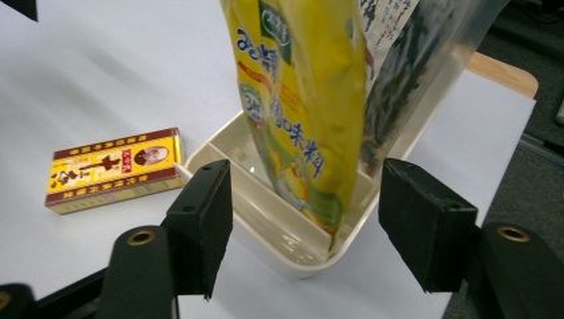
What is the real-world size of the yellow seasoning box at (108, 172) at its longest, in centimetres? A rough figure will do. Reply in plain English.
From one end to the other, the yellow seasoning box at (108, 172) is roughly 12 cm.

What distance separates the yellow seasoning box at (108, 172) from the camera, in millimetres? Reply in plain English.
Seen from the camera, the yellow seasoning box at (108, 172) lies at a depth of 270 mm.

